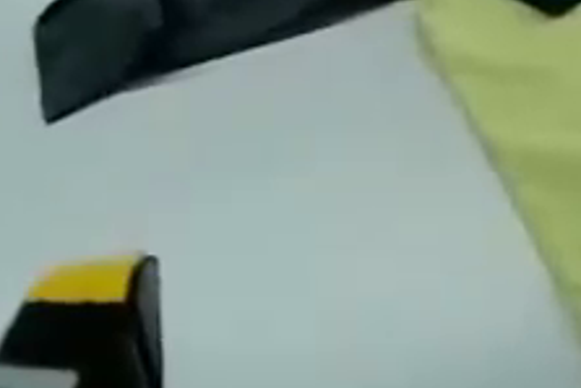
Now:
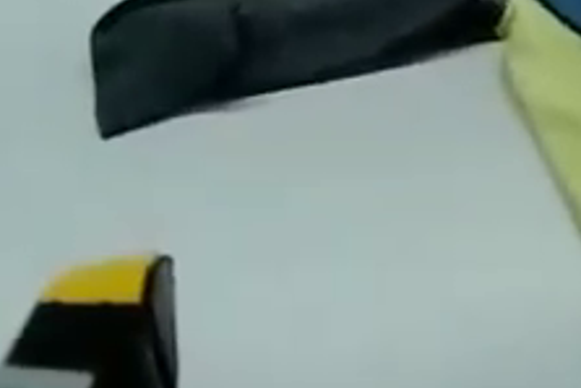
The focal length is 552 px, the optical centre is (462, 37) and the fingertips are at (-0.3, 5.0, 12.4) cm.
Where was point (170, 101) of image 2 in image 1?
[106, 81]
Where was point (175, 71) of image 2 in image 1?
[110, 53]
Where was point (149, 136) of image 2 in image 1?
[90, 117]
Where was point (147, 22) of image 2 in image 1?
[86, 10]
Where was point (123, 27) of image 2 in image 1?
[65, 17]
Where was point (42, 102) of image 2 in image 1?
out of view
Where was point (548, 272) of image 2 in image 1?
[469, 214]
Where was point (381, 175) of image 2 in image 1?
[300, 131]
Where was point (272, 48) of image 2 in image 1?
[196, 22]
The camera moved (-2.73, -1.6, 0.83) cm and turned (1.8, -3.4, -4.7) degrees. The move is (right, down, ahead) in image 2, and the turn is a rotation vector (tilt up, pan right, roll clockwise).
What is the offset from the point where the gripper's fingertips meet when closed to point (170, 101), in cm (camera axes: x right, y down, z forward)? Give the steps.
In image 1: (106, 81)
Lens distortion: too large to triangulate
Depth ~ 24.8 cm
Right of the camera ~ -14.6 cm
Down from the camera ~ 3.2 cm
Offset = (right, down, depth) - fingertips = (-14.6, 3.2, 24.8) - (-0.3, 5.0, 12.4) = (-14.3, -1.8, 12.4) cm
Is that point where the fingertips would close? no
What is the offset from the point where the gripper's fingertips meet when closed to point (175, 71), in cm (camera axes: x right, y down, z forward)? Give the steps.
In image 1: (110, 53)
Lens distortion: too large to triangulate
Depth ~ 25.5 cm
Right of the camera ~ -14.7 cm
Down from the camera ~ 1.8 cm
Offset = (right, down, depth) - fingertips = (-14.7, 1.8, 25.5) - (-0.3, 5.0, 12.4) = (-14.4, -3.2, 13.1) cm
Is that point where the fingertips would close? no
